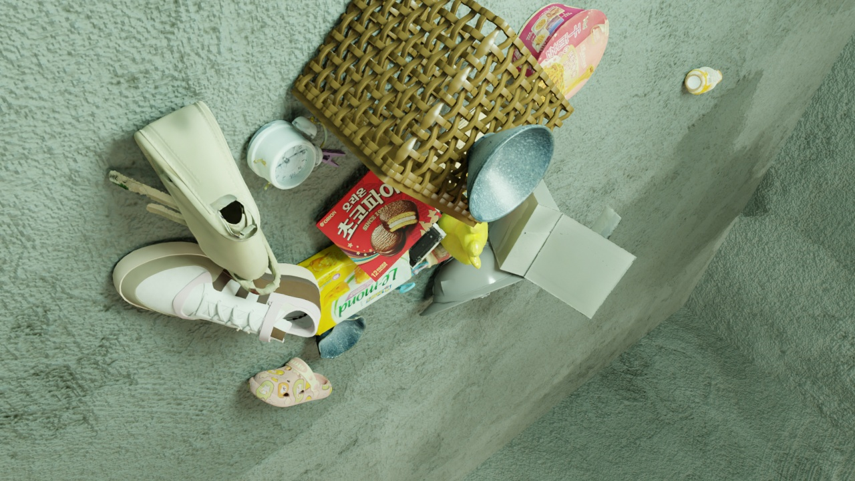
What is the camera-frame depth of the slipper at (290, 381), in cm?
119.0
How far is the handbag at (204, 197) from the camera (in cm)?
73.2
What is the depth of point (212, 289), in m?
0.802
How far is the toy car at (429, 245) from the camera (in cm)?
119.2
